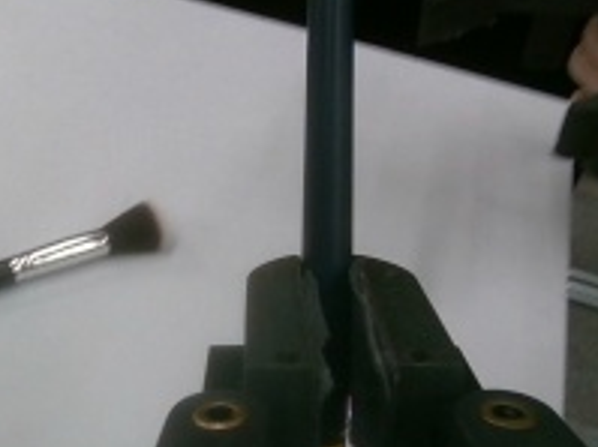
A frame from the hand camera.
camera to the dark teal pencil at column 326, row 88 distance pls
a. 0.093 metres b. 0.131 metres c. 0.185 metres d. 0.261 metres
a. 0.093 metres
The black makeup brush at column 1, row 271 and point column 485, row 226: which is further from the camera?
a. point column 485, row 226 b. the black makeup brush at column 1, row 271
a. point column 485, row 226
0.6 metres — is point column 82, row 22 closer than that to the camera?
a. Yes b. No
a. Yes
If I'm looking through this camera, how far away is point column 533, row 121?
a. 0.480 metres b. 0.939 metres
a. 0.480 metres
